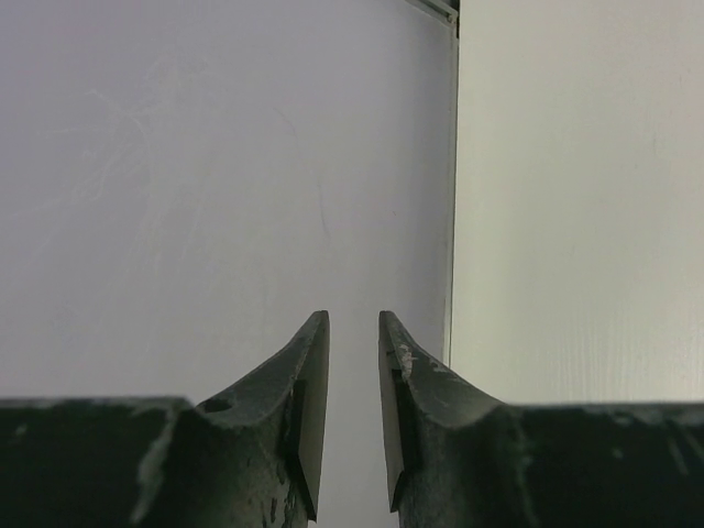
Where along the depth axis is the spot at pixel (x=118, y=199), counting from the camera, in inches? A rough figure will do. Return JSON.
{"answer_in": 14}
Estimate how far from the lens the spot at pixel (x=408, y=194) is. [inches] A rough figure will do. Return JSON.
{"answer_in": 21}
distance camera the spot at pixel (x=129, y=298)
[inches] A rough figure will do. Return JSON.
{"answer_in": 14}
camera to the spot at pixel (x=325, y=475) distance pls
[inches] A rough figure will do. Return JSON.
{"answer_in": 18}
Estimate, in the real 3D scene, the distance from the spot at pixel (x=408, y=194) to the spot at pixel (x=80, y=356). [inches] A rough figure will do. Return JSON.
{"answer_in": 15}
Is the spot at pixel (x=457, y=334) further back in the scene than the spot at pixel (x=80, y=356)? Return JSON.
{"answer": true}
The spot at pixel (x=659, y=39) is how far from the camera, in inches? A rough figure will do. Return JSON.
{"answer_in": 14}
